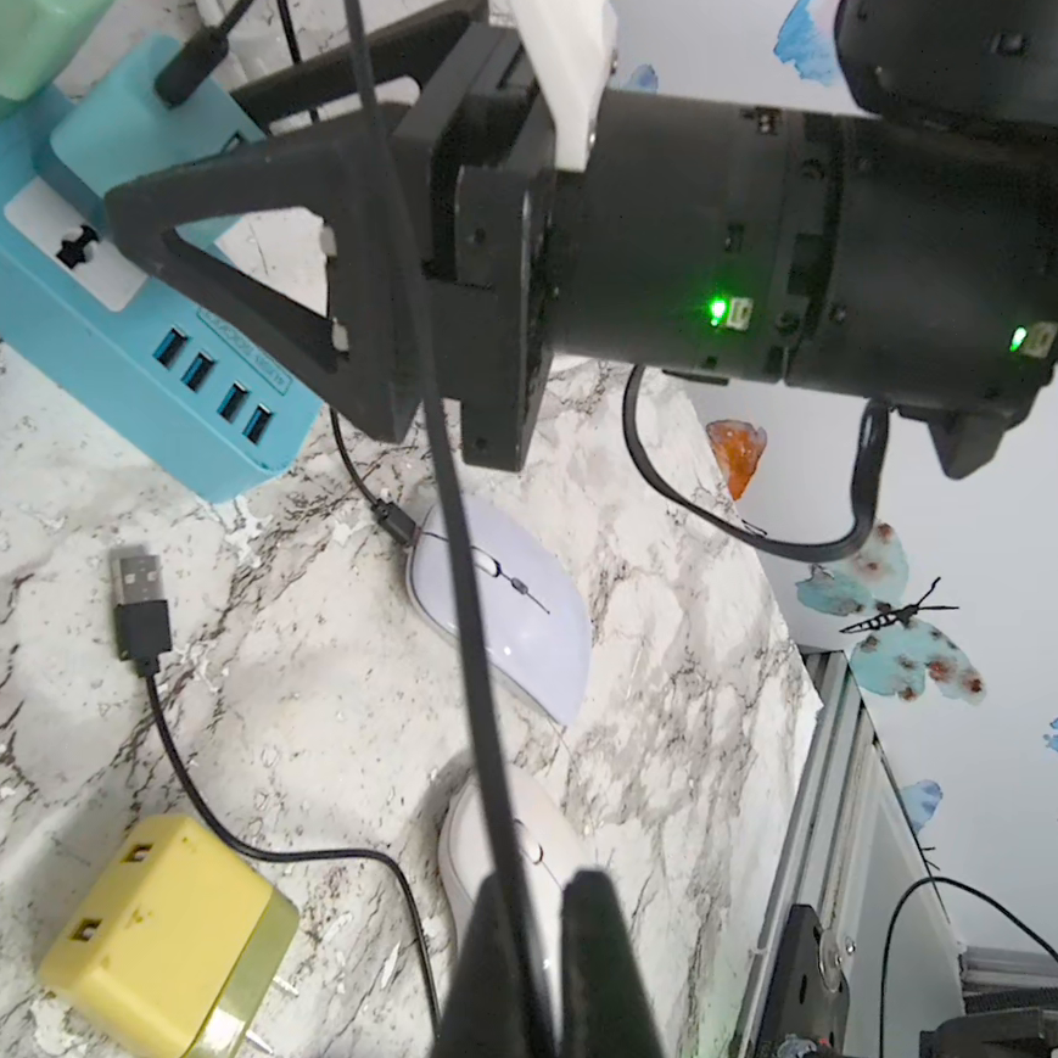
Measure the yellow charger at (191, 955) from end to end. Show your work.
Real size: about 4.9 cm
Edge pixels: (93, 887), (260, 1003)
Size in pixels = sqrt((260 - 93)^2 + (1003 - 887)^2) = 203 px
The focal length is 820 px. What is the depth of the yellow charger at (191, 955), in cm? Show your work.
Distance from the camera = focal length * real size / size in pixels = 820 * 4.9 / 203 = 19.8 cm
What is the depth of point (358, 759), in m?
0.28
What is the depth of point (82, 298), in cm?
21.2
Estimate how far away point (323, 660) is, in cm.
27.8
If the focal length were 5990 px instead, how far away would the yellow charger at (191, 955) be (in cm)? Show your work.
Distance from the camera = focal length * real size / size in pixels = 5990 * 4.9 / 203 = 144.6 cm
